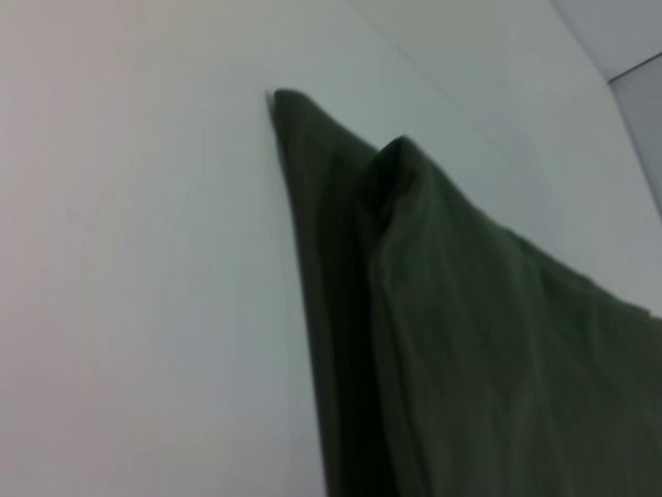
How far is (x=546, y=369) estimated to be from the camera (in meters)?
0.392

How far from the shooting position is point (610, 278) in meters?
0.628

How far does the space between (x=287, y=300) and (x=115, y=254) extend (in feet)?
0.234

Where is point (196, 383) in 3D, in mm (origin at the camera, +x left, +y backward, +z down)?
(38, -188, 39)

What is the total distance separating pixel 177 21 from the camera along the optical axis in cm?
25.8

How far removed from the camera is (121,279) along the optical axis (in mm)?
184

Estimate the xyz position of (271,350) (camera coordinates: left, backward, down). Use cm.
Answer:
(1.8, -21.9, 3.4)

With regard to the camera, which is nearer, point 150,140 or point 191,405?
point 191,405

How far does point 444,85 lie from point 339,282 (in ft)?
0.890

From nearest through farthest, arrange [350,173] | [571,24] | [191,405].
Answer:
[191,405] → [350,173] → [571,24]

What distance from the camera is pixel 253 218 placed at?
0.794 ft

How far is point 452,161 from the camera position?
1.417 ft

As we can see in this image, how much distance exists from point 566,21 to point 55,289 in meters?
1.086

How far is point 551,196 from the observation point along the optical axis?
58.7 cm

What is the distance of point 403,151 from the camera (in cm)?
29.8

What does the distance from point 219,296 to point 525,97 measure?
550 millimetres

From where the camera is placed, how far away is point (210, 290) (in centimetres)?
20.9

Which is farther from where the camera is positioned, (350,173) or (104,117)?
(350,173)

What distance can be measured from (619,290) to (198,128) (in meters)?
0.527

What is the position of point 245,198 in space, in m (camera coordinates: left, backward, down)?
(0.030, -0.243, -0.021)

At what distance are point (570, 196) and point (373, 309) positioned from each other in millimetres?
445

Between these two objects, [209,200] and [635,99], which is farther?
[635,99]

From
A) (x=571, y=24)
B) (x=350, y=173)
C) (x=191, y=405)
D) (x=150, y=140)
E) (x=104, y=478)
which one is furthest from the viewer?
(x=571, y=24)
